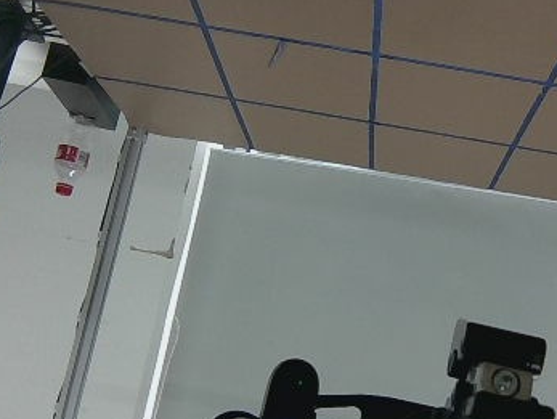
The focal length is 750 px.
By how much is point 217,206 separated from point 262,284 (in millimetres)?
315

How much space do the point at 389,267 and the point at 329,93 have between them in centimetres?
132.6

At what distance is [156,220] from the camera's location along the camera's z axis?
8.522 ft

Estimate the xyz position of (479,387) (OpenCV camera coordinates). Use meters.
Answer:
(0.073, 0.065, 0.264)

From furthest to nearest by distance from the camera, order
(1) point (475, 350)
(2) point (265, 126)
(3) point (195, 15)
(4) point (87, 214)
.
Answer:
(4) point (87, 214), (2) point (265, 126), (3) point (195, 15), (1) point (475, 350)

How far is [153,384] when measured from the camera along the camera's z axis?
246.1 cm

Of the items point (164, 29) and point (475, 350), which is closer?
point (475, 350)

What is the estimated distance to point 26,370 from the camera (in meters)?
2.521

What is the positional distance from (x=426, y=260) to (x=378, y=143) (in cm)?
114.3

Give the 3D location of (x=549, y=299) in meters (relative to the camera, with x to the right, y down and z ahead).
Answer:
(0.877, 0.289, 2.328)

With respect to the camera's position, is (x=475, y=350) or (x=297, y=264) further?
(x=297, y=264)

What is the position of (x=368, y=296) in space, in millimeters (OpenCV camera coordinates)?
(293, 284, 2426)

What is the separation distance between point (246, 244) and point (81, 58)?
1.329 metres

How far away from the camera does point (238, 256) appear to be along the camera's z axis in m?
2.531

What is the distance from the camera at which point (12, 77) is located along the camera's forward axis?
58.96 inches

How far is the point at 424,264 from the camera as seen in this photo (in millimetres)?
2422

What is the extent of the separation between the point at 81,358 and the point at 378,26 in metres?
0.828

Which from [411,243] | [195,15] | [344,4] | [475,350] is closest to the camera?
[475,350]

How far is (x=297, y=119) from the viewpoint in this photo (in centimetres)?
133.2

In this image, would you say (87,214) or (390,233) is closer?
(390,233)

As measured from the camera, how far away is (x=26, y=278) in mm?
2597

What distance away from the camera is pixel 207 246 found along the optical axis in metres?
2.558

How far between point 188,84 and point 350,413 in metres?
0.987
